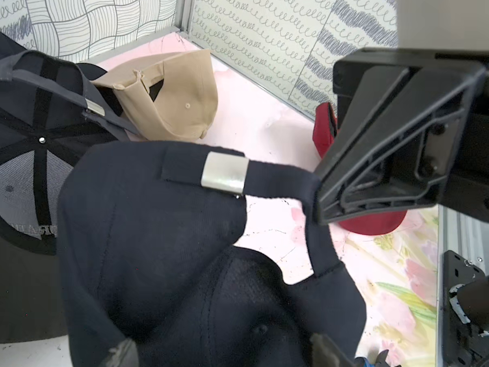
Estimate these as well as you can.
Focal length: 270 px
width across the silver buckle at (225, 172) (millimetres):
17
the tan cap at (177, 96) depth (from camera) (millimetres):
474
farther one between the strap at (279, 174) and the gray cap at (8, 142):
gray cap
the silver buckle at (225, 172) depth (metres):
0.11
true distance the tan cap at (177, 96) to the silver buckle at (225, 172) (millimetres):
402
